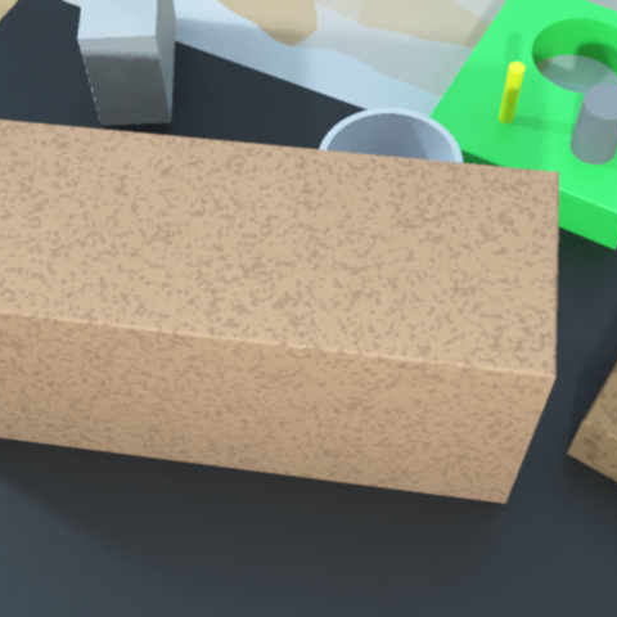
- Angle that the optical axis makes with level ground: 58 deg
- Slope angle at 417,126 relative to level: 87 deg
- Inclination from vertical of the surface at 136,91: 0 deg
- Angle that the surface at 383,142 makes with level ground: 82 deg
